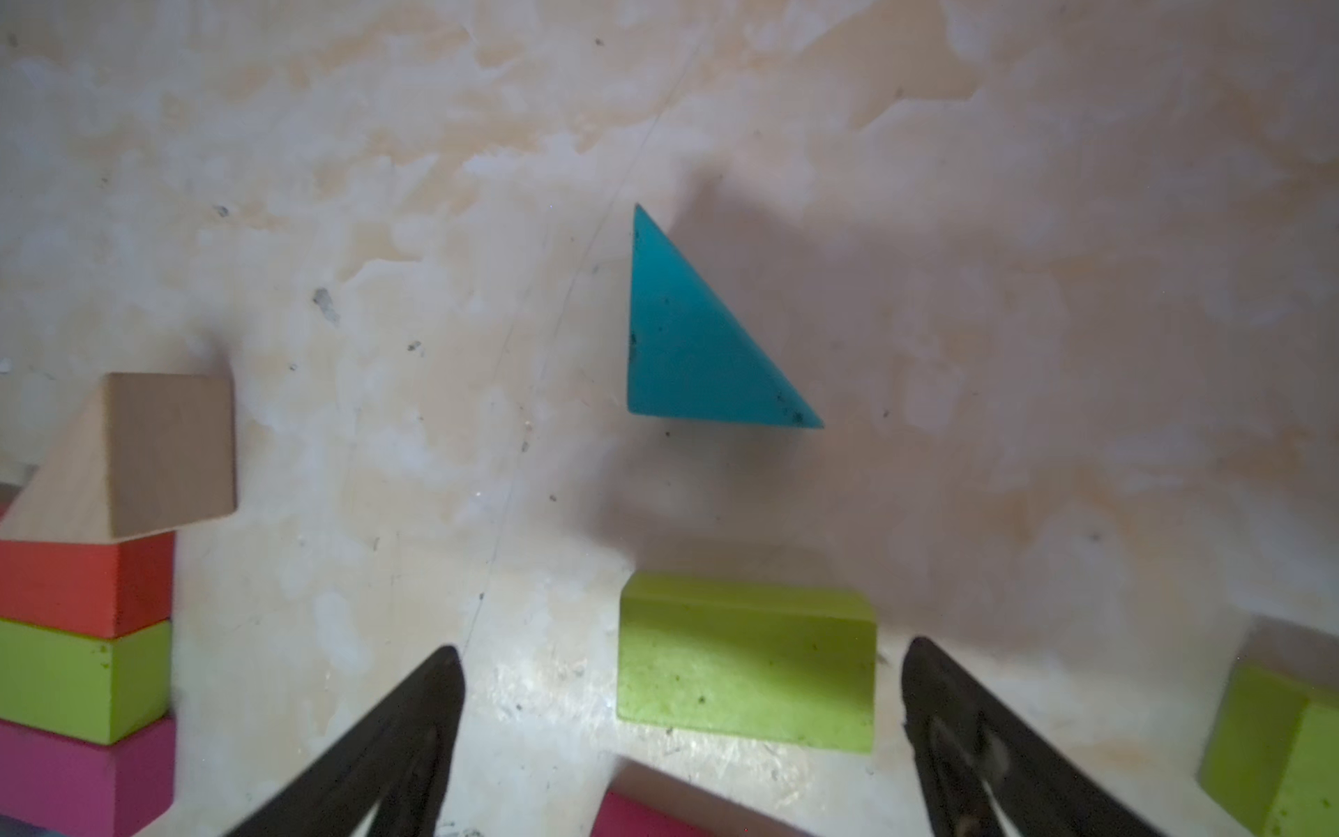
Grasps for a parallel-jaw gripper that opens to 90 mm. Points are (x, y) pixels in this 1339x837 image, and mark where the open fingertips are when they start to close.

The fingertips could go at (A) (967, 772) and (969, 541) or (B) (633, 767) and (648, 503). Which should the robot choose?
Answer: B

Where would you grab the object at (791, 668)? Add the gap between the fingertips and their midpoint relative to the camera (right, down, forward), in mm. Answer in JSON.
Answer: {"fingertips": [[743, 755], [748, 539]], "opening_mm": 52, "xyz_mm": [19, 56, 121]}

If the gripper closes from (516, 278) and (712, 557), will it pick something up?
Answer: No

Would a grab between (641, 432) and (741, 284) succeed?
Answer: Yes

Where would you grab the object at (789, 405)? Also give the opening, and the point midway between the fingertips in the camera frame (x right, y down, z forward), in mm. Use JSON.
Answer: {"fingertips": [[619, 438], [768, 295]], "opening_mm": 50, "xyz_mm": [5, -10, 118]}

